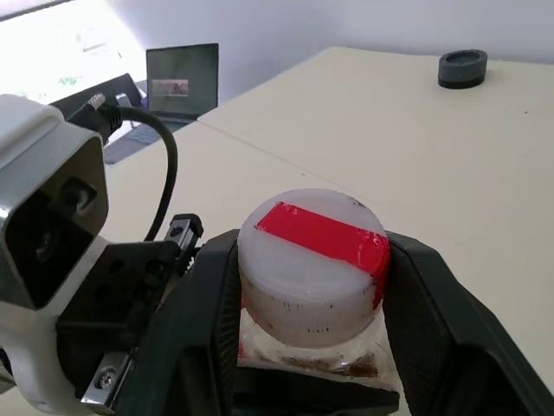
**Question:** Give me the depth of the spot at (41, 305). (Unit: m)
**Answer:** 0.093 metres or so.

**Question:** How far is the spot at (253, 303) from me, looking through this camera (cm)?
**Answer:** About 8.5 centimetres from the camera.

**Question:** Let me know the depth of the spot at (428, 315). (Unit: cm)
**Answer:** Roughly 6.3 centimetres.

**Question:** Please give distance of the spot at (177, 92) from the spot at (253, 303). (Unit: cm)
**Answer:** Close to 95.3 centimetres.

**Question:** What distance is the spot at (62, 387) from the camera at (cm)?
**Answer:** 11.2 centimetres.

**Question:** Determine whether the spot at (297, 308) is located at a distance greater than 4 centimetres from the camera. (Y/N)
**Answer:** Y

